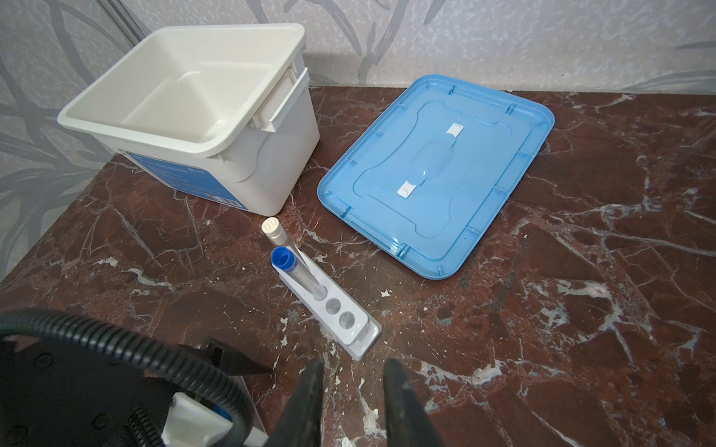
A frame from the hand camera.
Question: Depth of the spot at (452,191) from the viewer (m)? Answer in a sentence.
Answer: The distance between the lens and the spot at (452,191) is 0.383 m.

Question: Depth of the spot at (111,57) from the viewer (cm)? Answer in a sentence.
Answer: The spot at (111,57) has a depth from the camera of 62.1 cm.

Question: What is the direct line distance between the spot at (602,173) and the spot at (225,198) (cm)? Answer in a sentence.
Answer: A straight line from the spot at (602,173) to the spot at (225,198) would be 55.1 cm long.

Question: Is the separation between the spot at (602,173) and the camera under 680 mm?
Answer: Yep.

